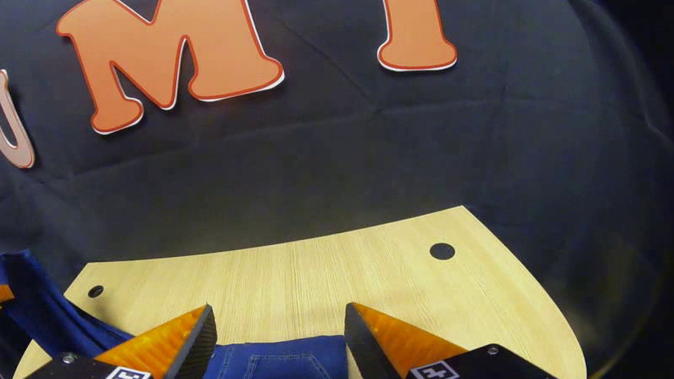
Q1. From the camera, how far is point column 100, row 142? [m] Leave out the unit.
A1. 0.343

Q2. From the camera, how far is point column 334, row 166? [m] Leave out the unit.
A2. 0.474

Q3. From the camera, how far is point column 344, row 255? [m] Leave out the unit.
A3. 0.496

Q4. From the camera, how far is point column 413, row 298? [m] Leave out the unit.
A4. 0.383

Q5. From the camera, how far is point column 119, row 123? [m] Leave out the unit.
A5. 0.335

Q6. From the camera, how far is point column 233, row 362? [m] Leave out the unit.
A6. 0.276

